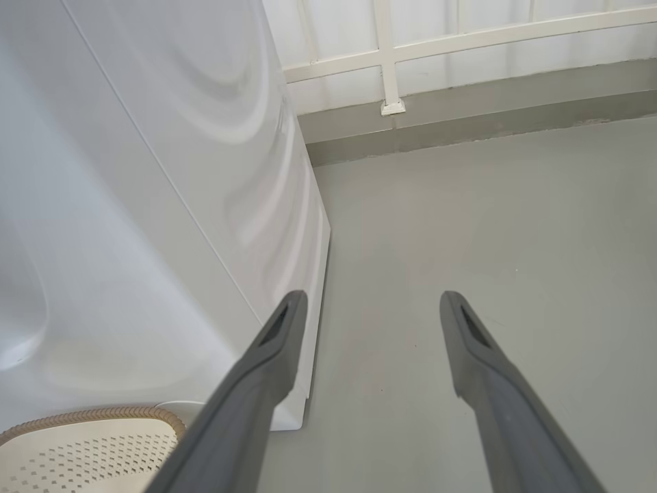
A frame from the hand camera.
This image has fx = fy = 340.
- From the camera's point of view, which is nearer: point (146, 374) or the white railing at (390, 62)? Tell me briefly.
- Point (146, 374) is closest.
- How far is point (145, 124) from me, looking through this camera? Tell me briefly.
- Depth: 229 millimetres.
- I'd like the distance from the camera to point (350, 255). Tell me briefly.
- Around 686 millimetres.
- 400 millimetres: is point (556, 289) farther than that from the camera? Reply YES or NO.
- YES.
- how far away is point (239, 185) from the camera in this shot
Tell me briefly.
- I'd say 348 millimetres.
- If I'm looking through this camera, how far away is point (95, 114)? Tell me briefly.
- Depth: 193 millimetres.
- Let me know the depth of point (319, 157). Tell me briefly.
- It's roughly 993 millimetres from the lens.
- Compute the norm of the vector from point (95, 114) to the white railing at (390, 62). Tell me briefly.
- About 891 millimetres apart.
